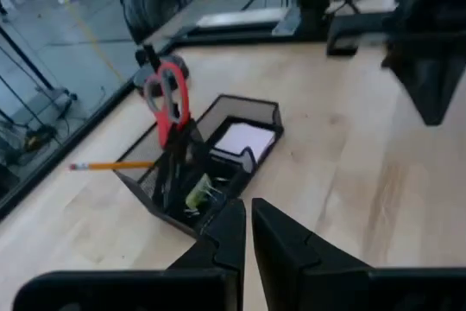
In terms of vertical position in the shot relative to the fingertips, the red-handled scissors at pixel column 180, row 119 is further up.
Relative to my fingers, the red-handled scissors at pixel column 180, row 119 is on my left.
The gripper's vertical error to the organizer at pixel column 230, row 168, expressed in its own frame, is 8.6cm down.
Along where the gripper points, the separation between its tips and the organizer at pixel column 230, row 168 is 25.4cm.
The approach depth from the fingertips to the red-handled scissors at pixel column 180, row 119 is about 24.9cm.
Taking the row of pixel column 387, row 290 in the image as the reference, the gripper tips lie above it.
